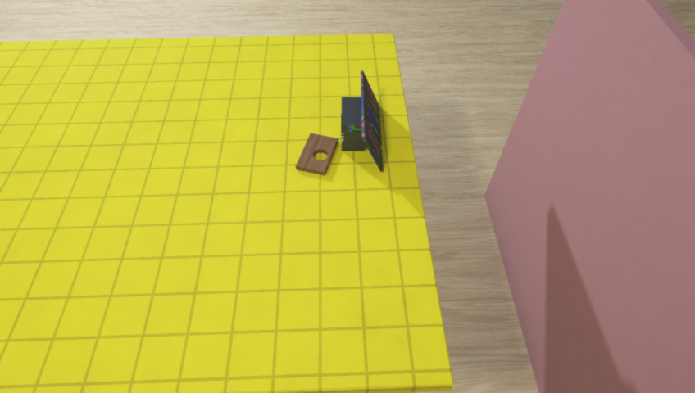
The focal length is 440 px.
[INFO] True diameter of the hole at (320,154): 1.0 inches
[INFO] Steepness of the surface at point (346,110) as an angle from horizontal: 0 degrees
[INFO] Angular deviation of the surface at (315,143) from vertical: 90 degrees
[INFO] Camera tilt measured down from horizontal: 53 degrees
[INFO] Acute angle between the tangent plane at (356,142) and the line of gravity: 0 degrees
